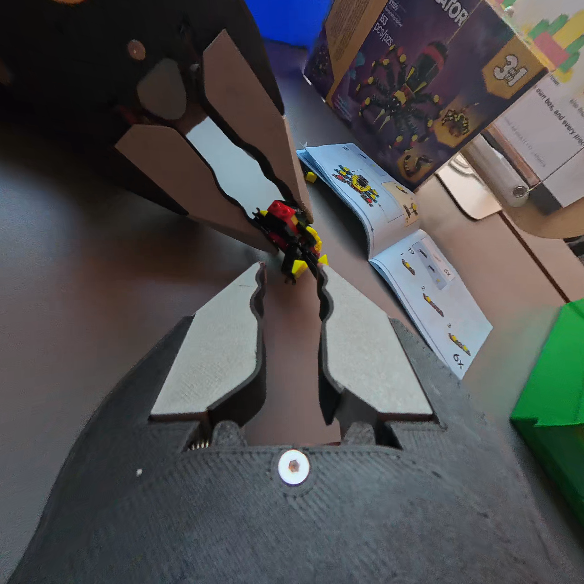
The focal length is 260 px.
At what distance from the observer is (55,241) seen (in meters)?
0.140

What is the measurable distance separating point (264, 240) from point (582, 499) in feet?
1.015

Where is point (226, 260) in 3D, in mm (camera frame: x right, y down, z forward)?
(-46, -22, 179)

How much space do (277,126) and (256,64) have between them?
0.025 meters

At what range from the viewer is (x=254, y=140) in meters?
0.130

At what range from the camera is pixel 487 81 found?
215 mm

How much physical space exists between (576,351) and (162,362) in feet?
1.246

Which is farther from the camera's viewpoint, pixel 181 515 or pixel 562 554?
pixel 562 554

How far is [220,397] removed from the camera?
66 millimetres

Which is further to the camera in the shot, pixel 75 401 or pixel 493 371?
pixel 493 371

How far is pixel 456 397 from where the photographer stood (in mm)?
68

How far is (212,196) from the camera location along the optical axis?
0.136m

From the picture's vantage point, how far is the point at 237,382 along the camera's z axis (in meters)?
0.070

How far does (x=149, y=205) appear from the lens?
0.171 metres

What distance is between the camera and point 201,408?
0.210 ft

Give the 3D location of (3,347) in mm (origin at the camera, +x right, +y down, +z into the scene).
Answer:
(-129, 25, 116)

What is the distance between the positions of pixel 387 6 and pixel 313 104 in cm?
10.1

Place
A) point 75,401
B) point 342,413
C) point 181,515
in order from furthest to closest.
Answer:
point 75,401 → point 342,413 → point 181,515

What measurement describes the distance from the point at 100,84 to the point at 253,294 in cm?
10.0

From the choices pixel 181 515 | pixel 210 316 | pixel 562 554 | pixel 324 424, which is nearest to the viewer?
pixel 181 515

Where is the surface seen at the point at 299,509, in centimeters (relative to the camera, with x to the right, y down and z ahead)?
(0.1, 3.7, 4.4)

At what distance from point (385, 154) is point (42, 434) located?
362 mm

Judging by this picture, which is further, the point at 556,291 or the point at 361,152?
the point at 556,291
